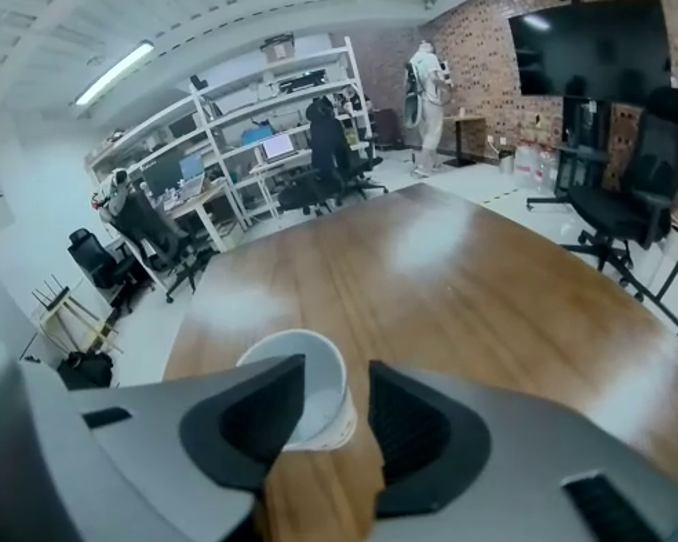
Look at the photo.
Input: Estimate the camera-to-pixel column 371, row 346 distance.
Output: about 210 mm
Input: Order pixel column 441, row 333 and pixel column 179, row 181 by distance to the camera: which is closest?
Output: pixel column 441, row 333
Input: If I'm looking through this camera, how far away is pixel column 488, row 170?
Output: about 2223 mm
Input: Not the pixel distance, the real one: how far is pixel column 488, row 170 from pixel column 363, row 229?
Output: about 2956 mm
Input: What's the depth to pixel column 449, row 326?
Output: about 200 mm
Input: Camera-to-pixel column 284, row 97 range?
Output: about 1860 mm
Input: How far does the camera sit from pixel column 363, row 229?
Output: about 396 mm
